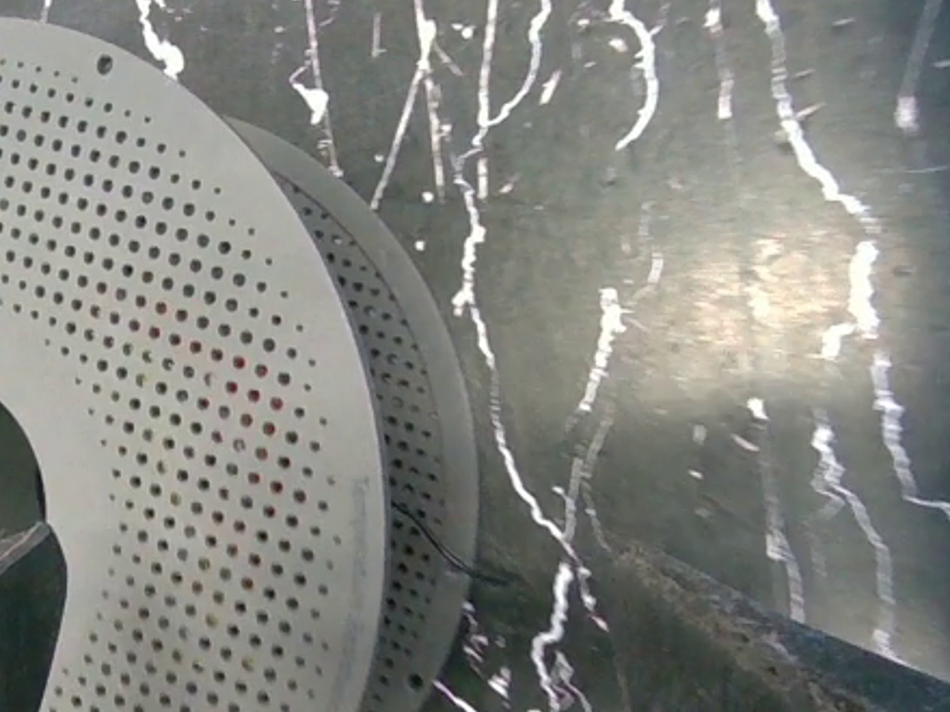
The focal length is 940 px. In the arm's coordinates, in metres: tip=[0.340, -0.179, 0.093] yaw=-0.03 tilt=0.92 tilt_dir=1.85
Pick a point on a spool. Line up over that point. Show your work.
Spool: pixel (91, 354)
Where the gripper would land: (347, 553)
Error right in the image ≈ -0.052 m
Error up in the image ≈ 0.034 m
Image right, in the arm's axes = (cos(yaw), sin(yaw)) = (cos(-0.03), sin(-0.03)) = (1.000, -0.030)
Image up, in the arm's axes = (-sin(yaw), cos(yaw)) = (0.030, 1.000)
Move = error right × image right + error up × image up = -0.052 × (1.000, -0.030) + 0.034 × (0.030, 1.000) = (-0.051, 0.036) m
Target = tip + move = (0.340, -0.179) + (-0.051, 0.036) = (0.289, -0.143) m
Distance to move = √((-0.051)² + 0.036²) = 0.062 m
Lined up before moving (within 0.02 m)? 0.062 ≥ 0.02, so no
